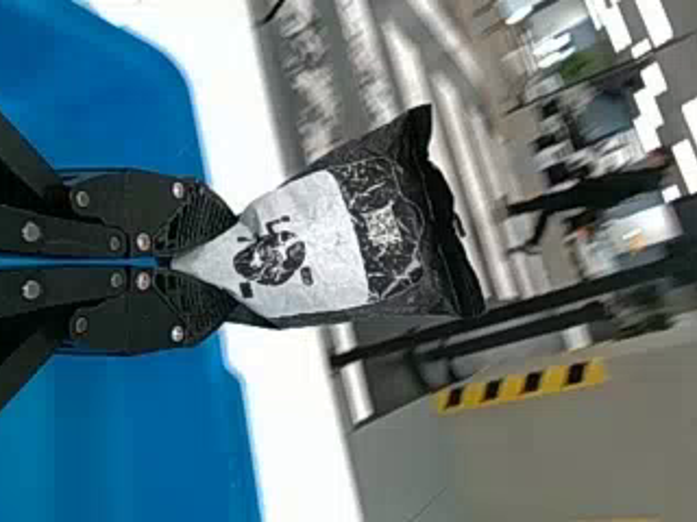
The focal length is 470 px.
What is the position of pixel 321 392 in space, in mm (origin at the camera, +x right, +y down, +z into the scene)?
(-24, 121, 439)

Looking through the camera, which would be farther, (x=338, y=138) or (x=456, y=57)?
(x=456, y=57)

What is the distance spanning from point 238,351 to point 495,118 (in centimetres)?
660.3

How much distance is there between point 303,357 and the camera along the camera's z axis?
0.435 m

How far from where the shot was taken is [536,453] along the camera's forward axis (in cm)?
194.4

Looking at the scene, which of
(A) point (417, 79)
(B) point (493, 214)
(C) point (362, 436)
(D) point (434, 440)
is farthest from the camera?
(B) point (493, 214)

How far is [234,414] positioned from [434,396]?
6.848ft

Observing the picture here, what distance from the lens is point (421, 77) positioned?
3.919m

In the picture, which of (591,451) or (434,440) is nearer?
(591,451)

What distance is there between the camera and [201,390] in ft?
0.852

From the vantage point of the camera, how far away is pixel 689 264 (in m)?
1.108

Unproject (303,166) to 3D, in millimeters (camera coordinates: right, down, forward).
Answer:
(-181, -394, 1983)

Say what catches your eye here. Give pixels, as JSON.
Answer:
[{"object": "packet", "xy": [384, 233]}]

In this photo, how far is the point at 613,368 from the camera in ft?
5.972

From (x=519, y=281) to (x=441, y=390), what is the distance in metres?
2.641

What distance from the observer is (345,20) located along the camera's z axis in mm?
2888

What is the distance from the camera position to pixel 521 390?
199.9 centimetres

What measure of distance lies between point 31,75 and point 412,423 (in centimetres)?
194.8
